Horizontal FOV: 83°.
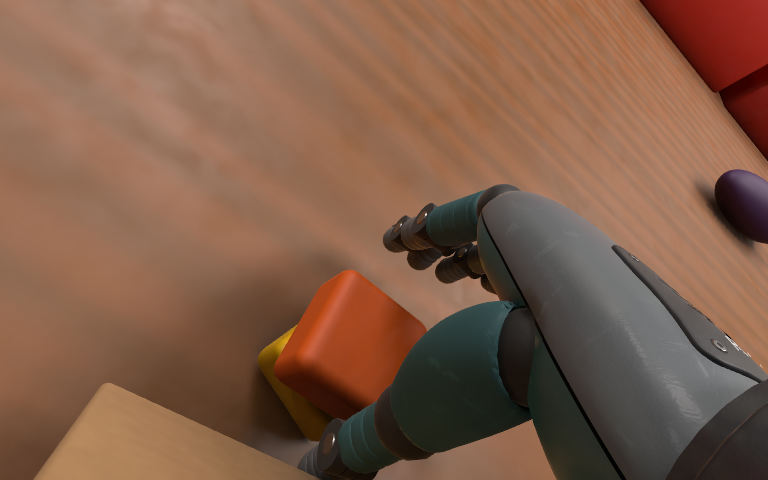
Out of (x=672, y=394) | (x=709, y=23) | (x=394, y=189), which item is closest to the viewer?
(x=672, y=394)

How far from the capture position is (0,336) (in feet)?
0.51

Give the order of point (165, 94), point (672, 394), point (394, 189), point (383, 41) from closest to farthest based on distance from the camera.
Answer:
point (672, 394) → point (165, 94) → point (394, 189) → point (383, 41)

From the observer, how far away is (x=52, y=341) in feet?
0.53

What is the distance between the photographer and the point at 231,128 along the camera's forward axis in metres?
0.24

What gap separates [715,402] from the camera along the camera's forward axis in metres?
0.07

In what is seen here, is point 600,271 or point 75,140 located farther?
point 75,140

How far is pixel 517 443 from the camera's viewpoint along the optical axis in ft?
0.91

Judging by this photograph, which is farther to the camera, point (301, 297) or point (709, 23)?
point (709, 23)

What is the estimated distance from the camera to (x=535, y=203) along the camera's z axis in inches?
4.78

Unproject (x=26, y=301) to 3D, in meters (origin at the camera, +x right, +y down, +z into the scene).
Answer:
(-0.134, 0.023, 0.162)

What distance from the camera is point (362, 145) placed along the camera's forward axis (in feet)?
0.99

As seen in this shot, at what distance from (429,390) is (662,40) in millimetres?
1344

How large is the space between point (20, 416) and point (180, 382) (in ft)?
0.17

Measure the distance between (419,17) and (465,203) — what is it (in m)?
0.34

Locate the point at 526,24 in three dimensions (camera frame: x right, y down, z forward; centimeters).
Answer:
(19.2, -29.0, 58.1)

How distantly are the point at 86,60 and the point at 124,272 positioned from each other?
4.34 inches

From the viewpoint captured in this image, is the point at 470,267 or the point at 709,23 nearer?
the point at 470,267

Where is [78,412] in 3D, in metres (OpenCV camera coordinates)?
(-0.112, 0.063, 0.158)

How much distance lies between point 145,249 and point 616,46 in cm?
90.5

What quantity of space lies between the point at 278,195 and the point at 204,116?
0.191 ft

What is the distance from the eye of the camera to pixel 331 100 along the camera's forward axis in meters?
0.30

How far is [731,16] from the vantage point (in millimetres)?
1099
